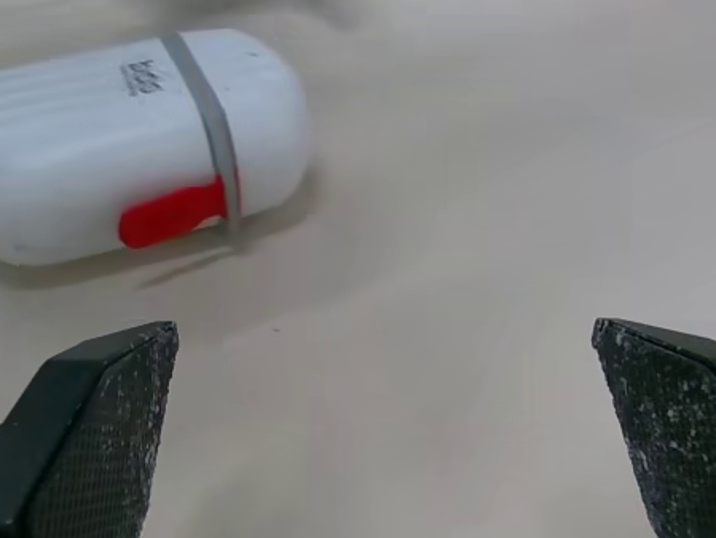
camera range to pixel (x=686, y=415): 3.1 inches.
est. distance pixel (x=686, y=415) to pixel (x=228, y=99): 5.7 inches.
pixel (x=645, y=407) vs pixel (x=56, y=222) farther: Pixel (x=56, y=222).
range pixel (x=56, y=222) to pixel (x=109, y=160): 0.9 inches.
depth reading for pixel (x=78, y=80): 7.0 inches.
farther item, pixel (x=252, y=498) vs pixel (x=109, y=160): Pixel (x=109, y=160).
